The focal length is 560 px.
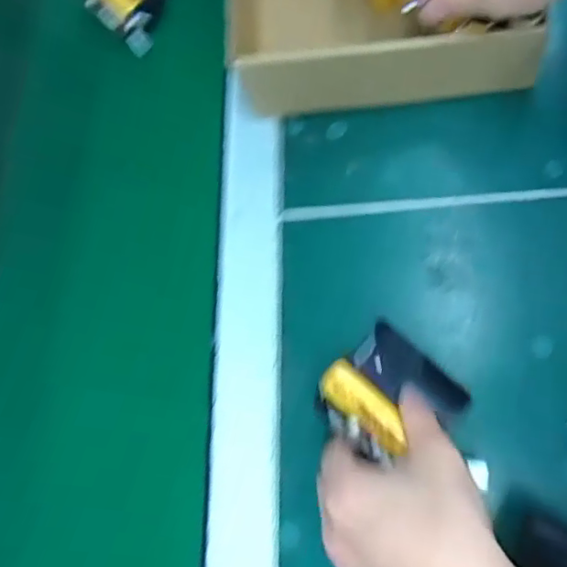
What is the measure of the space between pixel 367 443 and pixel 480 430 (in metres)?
0.085

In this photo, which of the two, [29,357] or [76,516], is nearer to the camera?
[76,516]

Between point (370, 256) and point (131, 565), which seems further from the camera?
point (131, 565)

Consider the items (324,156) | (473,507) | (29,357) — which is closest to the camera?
(473,507)

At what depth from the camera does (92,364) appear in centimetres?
53.4

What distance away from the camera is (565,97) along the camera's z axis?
0.398 meters

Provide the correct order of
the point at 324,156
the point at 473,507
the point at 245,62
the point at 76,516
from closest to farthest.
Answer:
the point at 473,507
the point at 245,62
the point at 324,156
the point at 76,516

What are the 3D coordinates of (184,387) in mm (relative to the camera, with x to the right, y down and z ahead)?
(-77, 85, 533)

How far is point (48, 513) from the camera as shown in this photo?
1.553 ft

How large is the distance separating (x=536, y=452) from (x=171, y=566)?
0.888ft

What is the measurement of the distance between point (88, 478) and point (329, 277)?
0.237m

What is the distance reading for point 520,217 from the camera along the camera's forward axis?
1.273 feet

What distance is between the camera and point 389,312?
0.402 metres

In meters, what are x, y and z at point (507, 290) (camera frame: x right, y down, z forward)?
(0.163, 0.006, 0.383)

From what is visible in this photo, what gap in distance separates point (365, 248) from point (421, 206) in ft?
0.175

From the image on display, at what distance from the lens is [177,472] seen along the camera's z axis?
1.636ft

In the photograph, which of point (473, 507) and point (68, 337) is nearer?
point (473, 507)

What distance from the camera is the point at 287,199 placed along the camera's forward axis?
0.429 m

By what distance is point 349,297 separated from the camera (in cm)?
41.6

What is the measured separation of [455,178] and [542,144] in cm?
7.7

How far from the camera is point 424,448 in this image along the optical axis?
29.9cm

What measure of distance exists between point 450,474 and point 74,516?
0.988 feet

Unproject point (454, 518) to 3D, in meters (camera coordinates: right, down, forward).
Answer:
(0.084, 0.110, 0.271)
